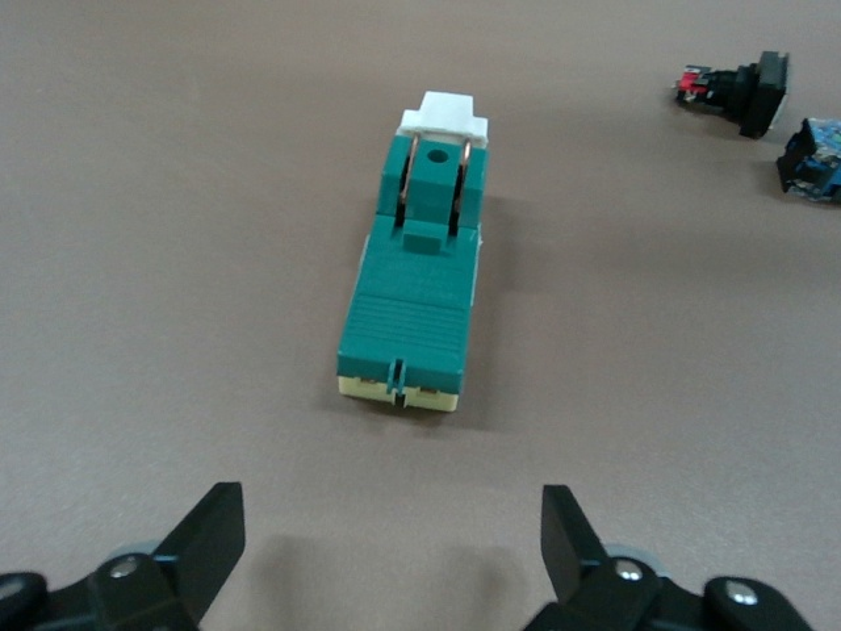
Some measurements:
open gripper how much for the switch? Reply in plain English. Answer: Around 0.044 metres, I'd say.
For this image, determine the depth of the switch. Reply in plain English. Answer: Approximately 0.188 metres.
